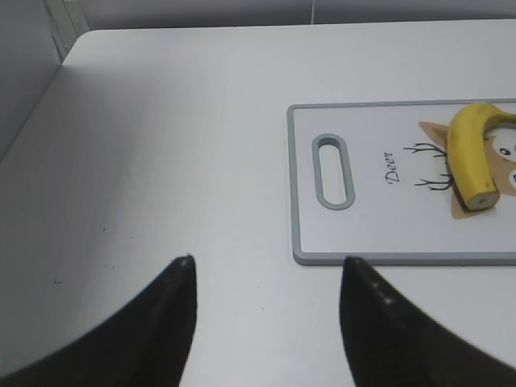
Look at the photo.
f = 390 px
Operator: how much further forward from fingertips to the cutting board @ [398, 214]
Tell me briefly.
Robot: Close to 10.7 inches.
Operator: Do I correct left or right to get aligned with the cutting board? Tell me briefly.
Robot: Right, no doubt.
